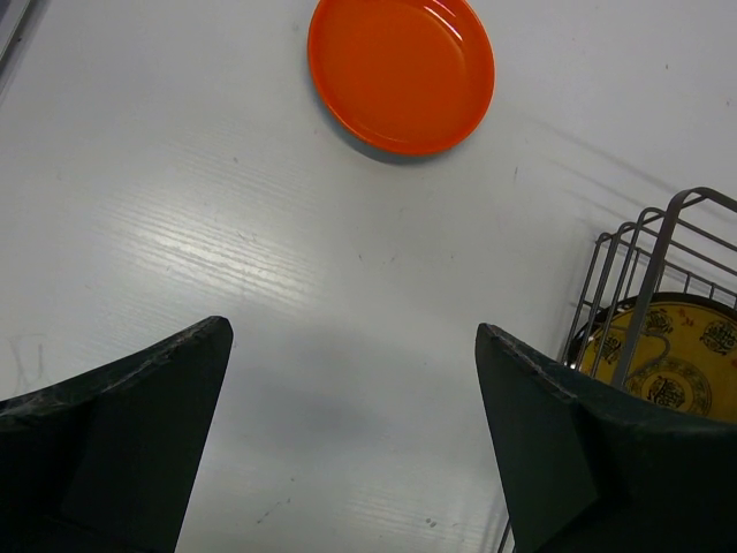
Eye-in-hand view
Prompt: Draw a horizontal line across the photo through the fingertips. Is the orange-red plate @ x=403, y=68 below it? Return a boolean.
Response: false

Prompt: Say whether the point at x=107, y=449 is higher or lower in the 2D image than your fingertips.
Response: lower

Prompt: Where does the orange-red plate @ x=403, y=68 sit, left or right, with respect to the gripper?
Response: right

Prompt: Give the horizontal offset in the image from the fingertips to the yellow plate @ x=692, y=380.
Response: right by 24cm

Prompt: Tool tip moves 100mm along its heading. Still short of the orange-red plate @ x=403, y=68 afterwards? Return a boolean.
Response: true

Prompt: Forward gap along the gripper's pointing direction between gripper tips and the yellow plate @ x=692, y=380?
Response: about 7cm

